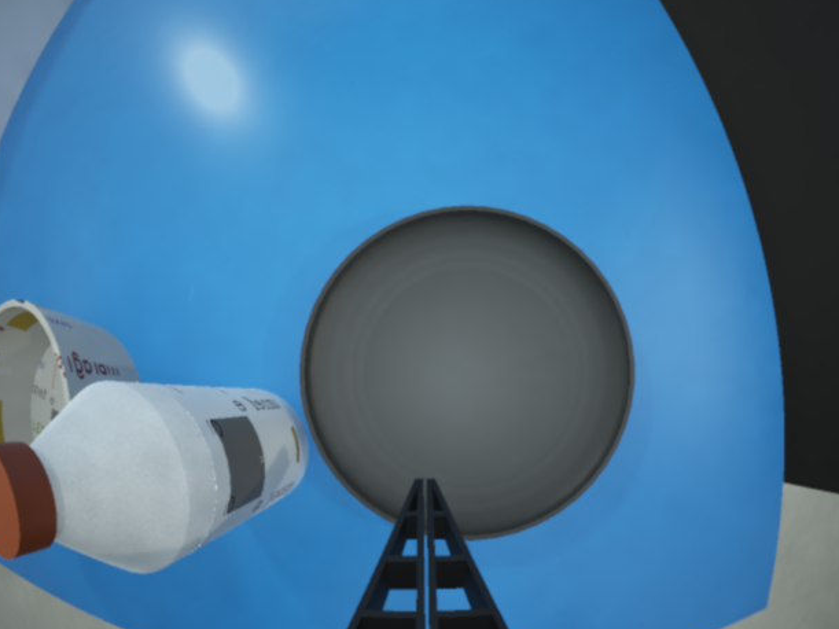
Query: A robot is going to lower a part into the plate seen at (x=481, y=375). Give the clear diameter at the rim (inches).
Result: 6.7
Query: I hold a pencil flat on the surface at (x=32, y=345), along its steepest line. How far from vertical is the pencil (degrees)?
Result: 4
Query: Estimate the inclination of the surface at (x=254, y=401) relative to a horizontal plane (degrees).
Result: 90
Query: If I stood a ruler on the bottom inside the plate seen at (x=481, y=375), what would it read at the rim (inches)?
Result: 0.6
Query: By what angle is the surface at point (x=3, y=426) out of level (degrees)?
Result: 86
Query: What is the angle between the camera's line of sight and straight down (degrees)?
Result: 11
